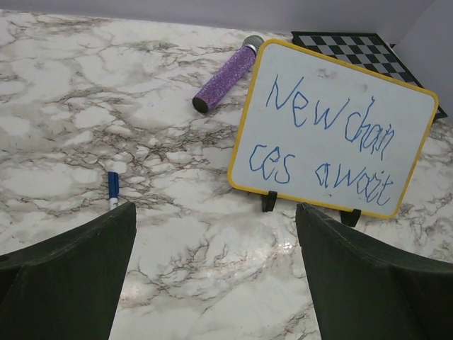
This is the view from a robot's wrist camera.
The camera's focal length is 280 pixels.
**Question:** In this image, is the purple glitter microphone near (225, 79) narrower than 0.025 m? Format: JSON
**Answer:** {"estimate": false}

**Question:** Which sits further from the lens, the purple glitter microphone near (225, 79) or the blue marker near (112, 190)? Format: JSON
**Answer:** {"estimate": "purple glitter microphone"}

